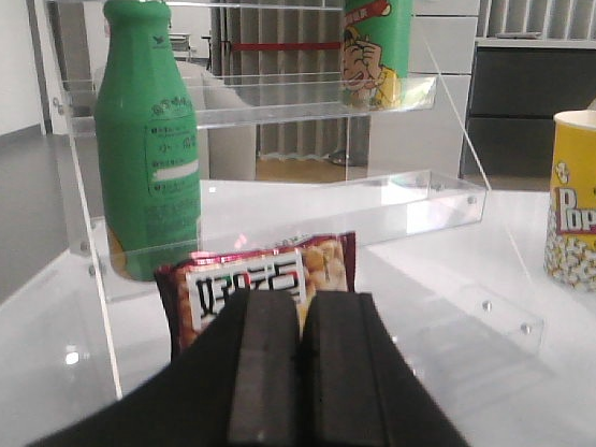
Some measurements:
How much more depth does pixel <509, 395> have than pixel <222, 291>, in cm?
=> 8.2
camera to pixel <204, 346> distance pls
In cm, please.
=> 9.1
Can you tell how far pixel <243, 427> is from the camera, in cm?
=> 7.3
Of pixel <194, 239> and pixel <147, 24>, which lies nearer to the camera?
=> pixel <147, 24>
